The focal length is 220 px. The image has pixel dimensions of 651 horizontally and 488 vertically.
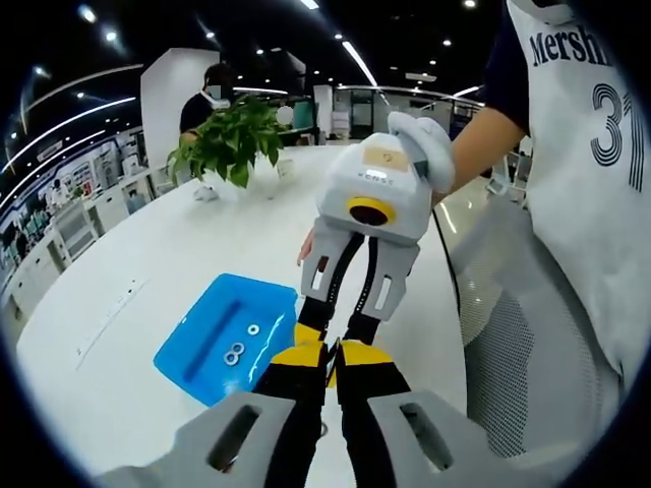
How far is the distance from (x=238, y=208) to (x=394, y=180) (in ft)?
1.94

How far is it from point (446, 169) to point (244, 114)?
629 mm

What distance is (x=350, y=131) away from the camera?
5948mm

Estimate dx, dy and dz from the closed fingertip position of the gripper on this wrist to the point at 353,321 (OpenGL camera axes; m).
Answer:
(0.014, 0.003, -0.034)

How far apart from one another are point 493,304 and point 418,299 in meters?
0.14

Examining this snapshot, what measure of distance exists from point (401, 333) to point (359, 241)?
15.7 cm

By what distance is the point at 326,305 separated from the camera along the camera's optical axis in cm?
15.6

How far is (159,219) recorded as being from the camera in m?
0.59

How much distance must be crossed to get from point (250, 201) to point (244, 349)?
51.0 cm

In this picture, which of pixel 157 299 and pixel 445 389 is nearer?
pixel 445 389

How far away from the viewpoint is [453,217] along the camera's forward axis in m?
2.31

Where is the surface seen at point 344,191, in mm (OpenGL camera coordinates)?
(8, 30, -113)

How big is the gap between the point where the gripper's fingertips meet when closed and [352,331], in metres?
0.04

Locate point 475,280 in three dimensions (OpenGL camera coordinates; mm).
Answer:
(260, -60, -316)

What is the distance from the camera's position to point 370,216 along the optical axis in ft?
0.40

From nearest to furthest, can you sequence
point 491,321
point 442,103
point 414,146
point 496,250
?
point 414,146
point 491,321
point 496,250
point 442,103

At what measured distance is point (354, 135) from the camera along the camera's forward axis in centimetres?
595.3

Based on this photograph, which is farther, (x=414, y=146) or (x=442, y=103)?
(x=442, y=103)

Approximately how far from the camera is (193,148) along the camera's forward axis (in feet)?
1.61

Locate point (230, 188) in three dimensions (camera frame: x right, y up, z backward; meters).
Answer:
(-0.327, 0.190, -0.637)

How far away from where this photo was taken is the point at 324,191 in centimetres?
12.2

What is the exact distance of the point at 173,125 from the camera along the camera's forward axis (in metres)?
2.13

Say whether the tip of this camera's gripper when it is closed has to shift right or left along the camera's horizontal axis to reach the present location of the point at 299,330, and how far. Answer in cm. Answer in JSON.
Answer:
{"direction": "left", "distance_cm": 2.6}

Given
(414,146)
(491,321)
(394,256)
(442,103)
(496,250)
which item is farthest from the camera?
(442,103)

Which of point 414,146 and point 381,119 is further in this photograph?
point 381,119

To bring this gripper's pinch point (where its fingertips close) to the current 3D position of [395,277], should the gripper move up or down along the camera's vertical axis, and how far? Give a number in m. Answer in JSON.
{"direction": "up", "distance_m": 0.036}

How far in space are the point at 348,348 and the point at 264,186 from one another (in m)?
0.76
